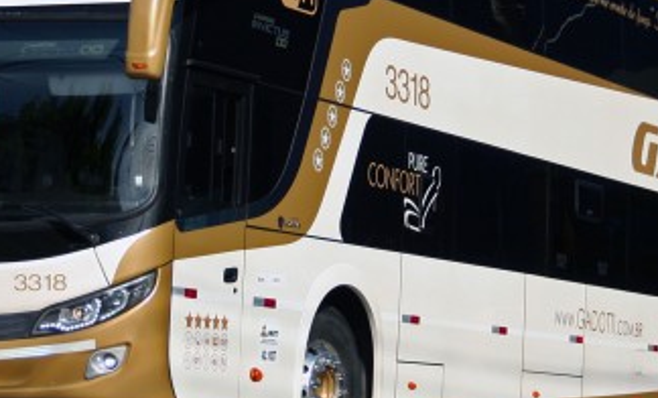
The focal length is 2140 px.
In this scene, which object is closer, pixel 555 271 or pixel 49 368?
pixel 49 368

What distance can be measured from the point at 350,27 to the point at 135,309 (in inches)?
130

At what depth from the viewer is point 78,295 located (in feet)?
43.8

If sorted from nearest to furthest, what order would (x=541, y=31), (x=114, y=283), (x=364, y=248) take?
1. (x=114, y=283)
2. (x=364, y=248)
3. (x=541, y=31)

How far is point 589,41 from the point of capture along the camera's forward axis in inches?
798

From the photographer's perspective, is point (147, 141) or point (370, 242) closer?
point (147, 141)

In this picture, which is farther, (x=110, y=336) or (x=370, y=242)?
(x=370, y=242)

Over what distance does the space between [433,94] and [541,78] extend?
7.48ft

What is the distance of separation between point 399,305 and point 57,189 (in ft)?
12.2

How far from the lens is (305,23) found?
1512cm

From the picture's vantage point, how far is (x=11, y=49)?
13796mm

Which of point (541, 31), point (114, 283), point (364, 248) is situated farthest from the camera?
point (541, 31)

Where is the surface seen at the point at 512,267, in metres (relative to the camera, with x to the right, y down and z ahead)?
(1.57, 0.58, 18.32)

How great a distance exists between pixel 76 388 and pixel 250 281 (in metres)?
1.65

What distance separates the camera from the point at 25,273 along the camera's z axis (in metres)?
13.4

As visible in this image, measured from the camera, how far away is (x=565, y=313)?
19352 mm

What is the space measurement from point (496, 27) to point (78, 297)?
6049mm

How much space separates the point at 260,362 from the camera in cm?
1460

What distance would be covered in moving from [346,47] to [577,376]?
5289 millimetres

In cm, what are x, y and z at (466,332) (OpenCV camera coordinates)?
(111, 108, 1745)

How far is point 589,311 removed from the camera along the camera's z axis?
65.3ft

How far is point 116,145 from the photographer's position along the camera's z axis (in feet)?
44.3

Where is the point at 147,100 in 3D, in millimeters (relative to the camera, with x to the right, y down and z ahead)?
(-1152, -624, 13506)
